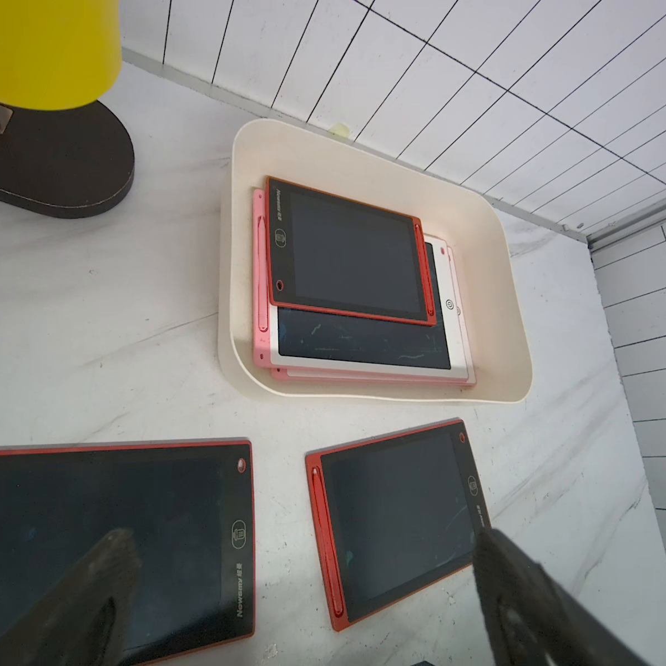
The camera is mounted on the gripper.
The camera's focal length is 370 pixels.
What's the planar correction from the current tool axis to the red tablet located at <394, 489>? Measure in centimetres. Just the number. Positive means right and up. (10.6, -22.6)
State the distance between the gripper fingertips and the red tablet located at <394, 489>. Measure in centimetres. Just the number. 33.3
